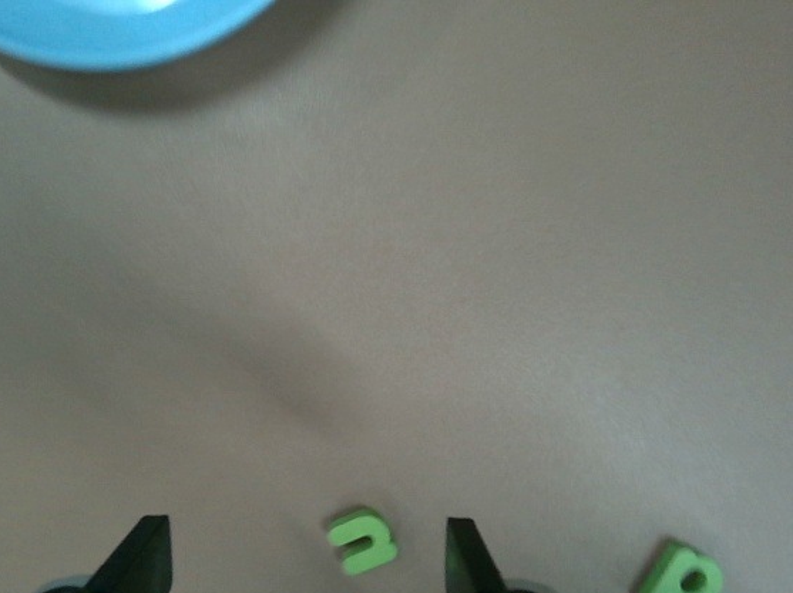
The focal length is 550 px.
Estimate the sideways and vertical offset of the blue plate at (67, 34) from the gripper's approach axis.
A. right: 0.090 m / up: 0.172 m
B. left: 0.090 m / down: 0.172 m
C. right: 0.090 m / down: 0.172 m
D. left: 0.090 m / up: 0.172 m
D. left: 0.090 m / up: 0.172 m
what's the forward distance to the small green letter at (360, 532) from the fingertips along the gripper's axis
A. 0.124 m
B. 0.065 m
B. 0.065 m
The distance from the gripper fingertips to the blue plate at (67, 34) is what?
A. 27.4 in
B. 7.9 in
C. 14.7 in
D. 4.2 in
B. 7.9 in
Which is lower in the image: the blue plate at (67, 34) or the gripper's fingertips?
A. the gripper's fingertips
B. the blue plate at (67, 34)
A. the gripper's fingertips
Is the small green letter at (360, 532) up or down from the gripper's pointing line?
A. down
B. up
A. down
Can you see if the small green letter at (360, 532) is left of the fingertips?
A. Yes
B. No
B. No
